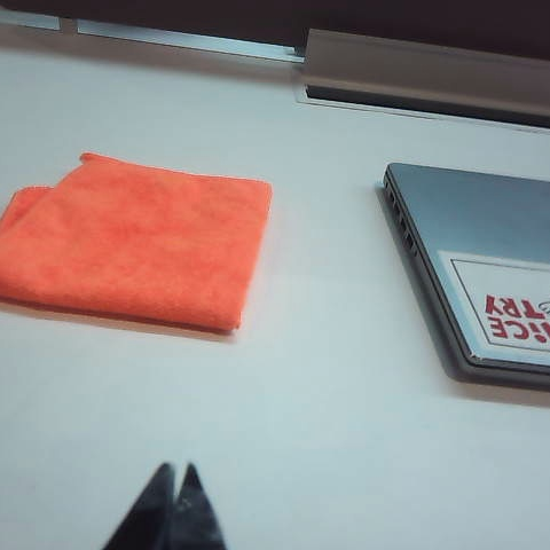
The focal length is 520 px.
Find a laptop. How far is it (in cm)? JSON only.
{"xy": [495, 243], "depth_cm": 36.4}
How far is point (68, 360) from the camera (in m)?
0.264
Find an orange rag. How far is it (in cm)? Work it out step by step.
Location: (131, 240)
Edge pixels: (1, 218), (256, 259)
Size in the image = sqrt((256 - 1)^2 + (259 - 218)^2) = 258 px
True size: about 16.5 cm
Distance = focal length * true size / size in the image = 520 * 16.5 / 258 = 33.3 cm
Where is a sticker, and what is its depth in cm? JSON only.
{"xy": [520, 304], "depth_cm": 31.4}
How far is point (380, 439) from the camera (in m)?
0.250
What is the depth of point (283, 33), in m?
0.692
